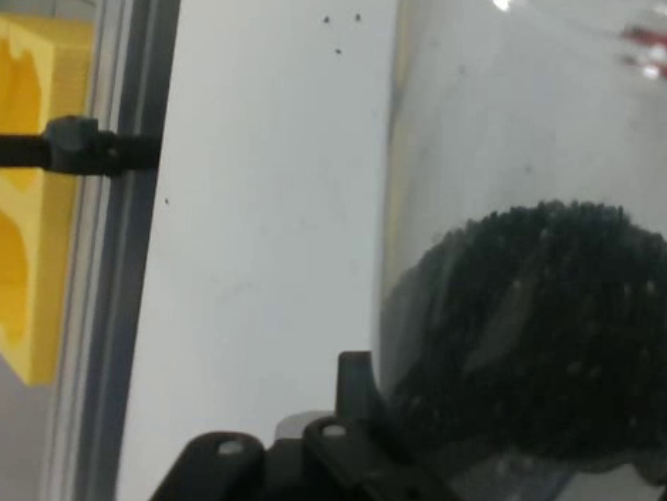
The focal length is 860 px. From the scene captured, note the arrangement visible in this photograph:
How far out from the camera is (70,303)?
74.4 cm

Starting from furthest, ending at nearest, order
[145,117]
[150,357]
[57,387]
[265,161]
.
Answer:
1. [57,387]
2. [145,117]
3. [150,357]
4. [265,161]

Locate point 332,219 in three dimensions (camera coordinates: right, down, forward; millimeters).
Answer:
(-1, -15, 421)

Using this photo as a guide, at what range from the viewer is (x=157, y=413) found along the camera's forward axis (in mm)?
573

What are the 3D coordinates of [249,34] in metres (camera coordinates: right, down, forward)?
(-0.045, -0.116, 0.462)

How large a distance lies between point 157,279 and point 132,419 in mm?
109

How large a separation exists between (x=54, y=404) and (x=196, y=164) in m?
0.370

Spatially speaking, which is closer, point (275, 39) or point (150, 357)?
point (275, 39)

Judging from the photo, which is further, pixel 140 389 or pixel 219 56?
pixel 140 389

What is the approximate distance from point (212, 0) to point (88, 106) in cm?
25.1

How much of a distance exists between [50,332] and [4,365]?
0.459 m

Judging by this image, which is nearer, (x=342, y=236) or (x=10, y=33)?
(x=342, y=236)

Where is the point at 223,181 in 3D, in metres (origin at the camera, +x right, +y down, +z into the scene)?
(-0.062, -0.039, 0.490)

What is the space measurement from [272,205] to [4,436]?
0.727 metres

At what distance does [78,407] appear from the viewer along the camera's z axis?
0.748 m

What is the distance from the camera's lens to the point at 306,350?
1.461 ft

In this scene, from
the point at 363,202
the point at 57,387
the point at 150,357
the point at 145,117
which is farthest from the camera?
the point at 57,387

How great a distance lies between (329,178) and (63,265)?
397 mm

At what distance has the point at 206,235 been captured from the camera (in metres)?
0.509

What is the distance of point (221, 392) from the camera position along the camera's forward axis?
1.683 ft

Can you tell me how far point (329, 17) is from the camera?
413 mm

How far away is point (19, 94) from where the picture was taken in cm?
78.3

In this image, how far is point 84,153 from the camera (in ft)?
1.792
